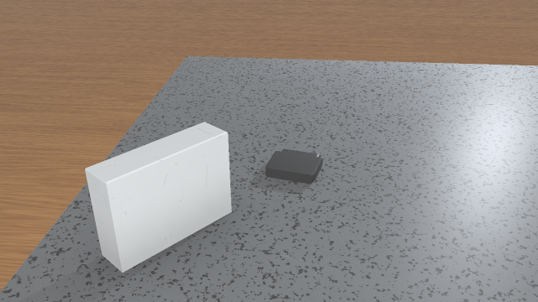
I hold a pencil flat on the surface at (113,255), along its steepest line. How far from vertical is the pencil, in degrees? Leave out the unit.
0

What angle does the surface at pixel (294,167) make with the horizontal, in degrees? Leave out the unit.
2

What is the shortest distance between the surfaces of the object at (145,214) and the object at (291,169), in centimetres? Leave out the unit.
5

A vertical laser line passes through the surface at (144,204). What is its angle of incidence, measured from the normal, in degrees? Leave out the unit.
90

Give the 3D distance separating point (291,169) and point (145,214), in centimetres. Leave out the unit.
13

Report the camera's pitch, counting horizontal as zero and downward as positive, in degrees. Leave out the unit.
28

